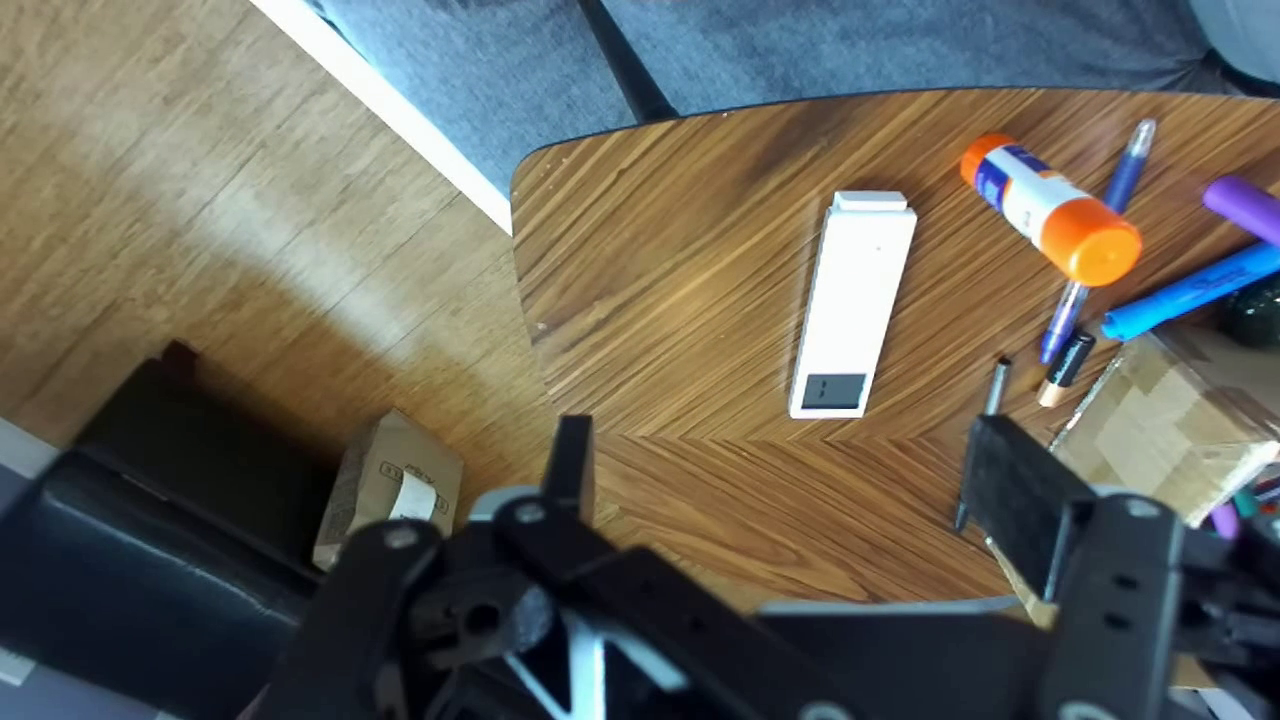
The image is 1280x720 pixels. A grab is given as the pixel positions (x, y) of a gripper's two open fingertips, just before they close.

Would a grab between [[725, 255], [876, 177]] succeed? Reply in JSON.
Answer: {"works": false, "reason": "slips"}

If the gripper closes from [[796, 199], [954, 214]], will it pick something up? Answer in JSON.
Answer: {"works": false, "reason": "off_balance"}

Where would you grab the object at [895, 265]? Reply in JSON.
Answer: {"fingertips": [[783, 303], [901, 307]]}

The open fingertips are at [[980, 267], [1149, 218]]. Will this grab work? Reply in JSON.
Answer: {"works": true}

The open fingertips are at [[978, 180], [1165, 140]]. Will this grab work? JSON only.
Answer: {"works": false, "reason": "slips"}

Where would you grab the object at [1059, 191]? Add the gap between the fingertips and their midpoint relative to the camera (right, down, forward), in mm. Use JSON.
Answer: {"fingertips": [[1015, 266], [1115, 173]], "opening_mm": 49, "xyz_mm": [172, -59, 301]}

